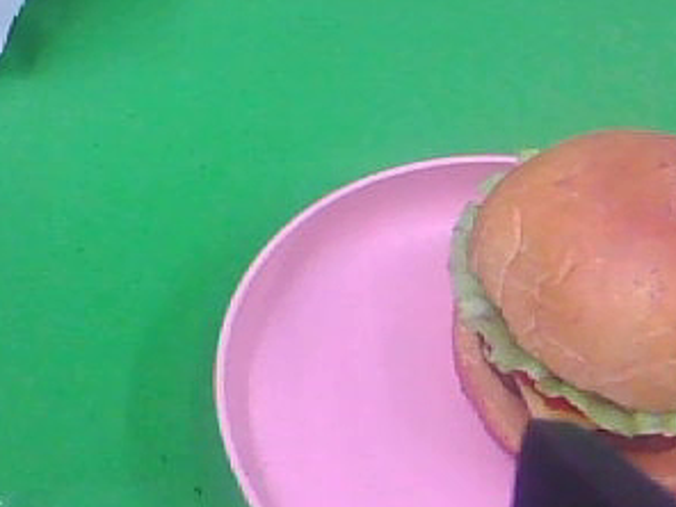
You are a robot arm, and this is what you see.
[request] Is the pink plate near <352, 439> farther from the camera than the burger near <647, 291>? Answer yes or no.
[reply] yes
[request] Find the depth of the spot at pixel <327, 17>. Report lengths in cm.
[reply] 54.8 centimeters
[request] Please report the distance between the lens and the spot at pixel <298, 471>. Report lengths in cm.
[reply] 39.3 centimeters
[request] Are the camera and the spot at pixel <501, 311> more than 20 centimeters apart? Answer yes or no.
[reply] yes
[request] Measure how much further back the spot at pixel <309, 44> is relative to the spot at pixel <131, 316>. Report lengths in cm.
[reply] 9.9 centimeters
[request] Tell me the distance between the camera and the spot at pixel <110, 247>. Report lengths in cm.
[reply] 45.7 centimeters
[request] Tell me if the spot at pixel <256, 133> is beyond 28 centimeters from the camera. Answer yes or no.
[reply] yes
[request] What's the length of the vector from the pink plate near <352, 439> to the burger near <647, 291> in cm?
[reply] 11.8 centimeters
